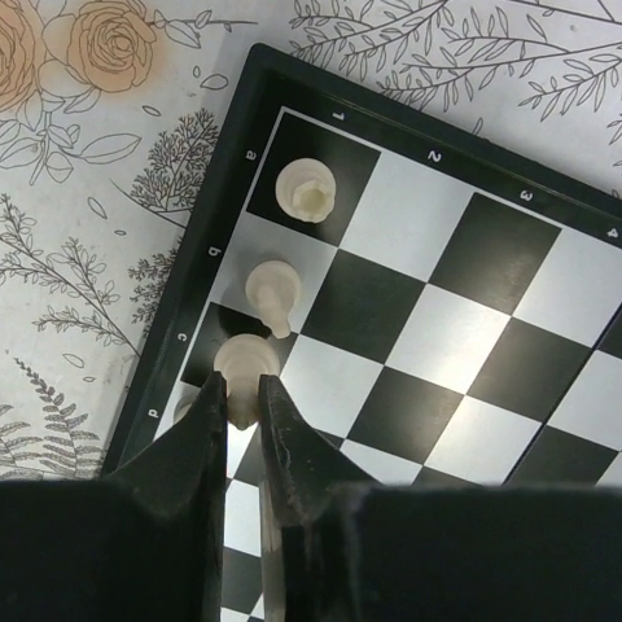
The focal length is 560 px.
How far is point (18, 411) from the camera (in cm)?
22.0
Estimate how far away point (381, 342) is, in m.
0.189
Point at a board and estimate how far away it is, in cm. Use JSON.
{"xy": [539, 340], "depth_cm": 18.8}
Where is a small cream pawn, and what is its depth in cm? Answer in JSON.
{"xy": [272, 288], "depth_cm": 17.2}
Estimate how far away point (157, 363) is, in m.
0.192
